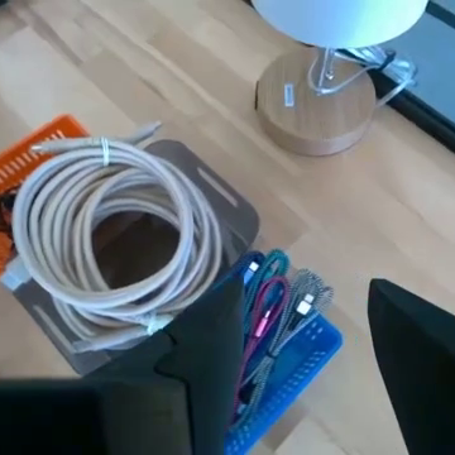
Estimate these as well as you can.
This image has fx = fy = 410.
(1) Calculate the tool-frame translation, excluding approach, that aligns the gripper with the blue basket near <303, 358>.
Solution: Right: 0.018 meters; down: 0.195 meters
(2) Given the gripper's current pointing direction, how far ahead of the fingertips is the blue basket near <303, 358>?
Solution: Roughly 0.219 meters
